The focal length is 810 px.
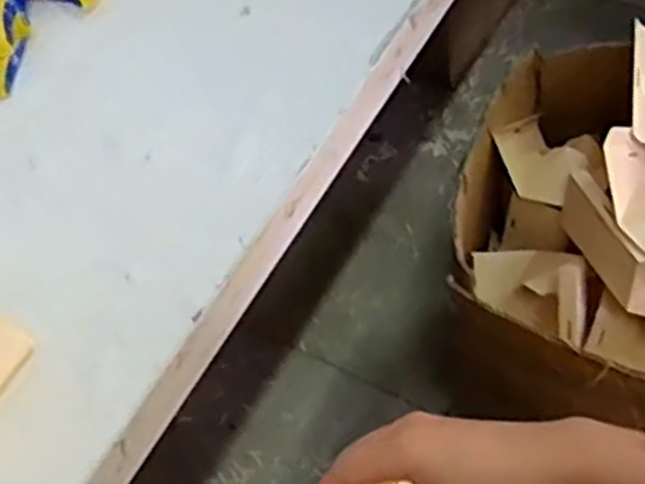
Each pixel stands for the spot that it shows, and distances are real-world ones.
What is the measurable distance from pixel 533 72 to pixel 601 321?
279mm

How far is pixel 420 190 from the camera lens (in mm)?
1391

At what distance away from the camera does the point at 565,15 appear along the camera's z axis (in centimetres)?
156.9

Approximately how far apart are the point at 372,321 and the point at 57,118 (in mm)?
739

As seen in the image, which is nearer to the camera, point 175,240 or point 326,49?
point 175,240

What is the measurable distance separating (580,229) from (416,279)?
53.7 centimetres

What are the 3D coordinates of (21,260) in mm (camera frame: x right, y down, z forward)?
(-202, 13, 573)

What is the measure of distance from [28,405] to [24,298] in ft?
0.25

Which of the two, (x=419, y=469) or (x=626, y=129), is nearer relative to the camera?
(x=419, y=469)

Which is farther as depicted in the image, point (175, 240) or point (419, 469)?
point (175, 240)

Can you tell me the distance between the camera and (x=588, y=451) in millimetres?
422

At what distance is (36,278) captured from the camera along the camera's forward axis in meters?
0.56

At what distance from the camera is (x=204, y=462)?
4.026 feet

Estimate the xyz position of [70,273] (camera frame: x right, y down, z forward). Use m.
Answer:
(-0.166, 0.022, 0.559)

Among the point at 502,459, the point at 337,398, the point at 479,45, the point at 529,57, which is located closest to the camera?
the point at 502,459

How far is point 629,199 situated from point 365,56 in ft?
0.94

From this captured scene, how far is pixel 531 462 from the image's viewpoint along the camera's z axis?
0.43m

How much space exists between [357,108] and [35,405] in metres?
0.30

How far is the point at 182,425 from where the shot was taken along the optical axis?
1268 millimetres

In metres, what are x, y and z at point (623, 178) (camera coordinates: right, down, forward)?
(0.278, -0.059, 0.726)

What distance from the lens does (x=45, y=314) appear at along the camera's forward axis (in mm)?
545

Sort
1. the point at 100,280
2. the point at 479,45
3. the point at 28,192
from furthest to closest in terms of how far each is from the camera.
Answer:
the point at 479,45 > the point at 28,192 > the point at 100,280

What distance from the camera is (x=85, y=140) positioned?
2.063ft
